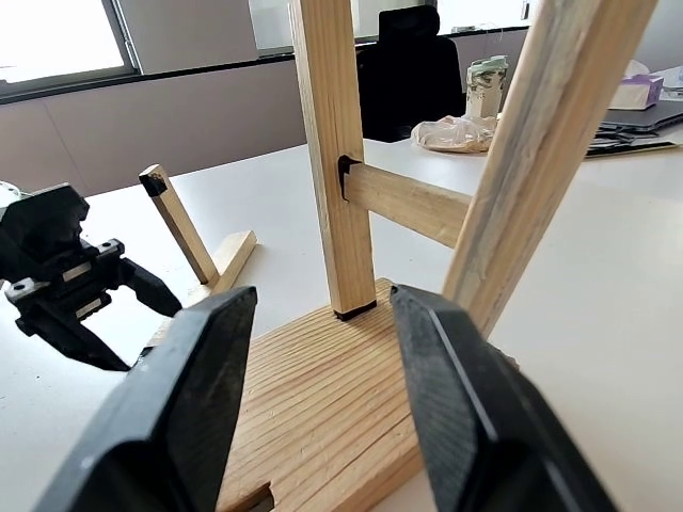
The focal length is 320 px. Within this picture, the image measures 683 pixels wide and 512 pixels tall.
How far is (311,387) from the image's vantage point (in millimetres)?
205

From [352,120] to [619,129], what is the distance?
71.6 centimetres

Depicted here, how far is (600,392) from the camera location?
20.7cm

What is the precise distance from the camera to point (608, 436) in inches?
7.25

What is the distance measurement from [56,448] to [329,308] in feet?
0.698

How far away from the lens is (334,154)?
0.684ft

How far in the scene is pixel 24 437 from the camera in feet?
0.746

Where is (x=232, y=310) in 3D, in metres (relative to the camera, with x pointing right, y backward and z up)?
(-0.026, -0.083, -0.009)

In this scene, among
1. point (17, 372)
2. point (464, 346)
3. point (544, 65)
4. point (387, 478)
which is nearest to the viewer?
point (464, 346)

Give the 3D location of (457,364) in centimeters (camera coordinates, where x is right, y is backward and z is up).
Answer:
(2.4, -6.3, -1.8)

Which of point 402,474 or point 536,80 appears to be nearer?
point 536,80

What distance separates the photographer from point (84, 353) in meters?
0.211

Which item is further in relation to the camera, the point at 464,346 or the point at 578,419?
the point at 578,419

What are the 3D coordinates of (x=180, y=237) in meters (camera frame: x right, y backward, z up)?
(-0.143, -0.302, 0.034)

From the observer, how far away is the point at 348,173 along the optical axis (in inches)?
8.26

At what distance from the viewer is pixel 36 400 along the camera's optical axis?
0.837 feet

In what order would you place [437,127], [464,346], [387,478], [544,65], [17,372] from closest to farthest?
[464,346] < [544,65] < [387,478] < [17,372] < [437,127]

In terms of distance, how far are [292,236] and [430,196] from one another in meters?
0.293

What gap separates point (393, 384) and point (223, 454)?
0.461ft

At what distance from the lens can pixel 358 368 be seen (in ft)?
0.697

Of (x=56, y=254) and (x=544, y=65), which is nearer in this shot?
(x=544, y=65)

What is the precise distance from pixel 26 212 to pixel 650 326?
0.440 m
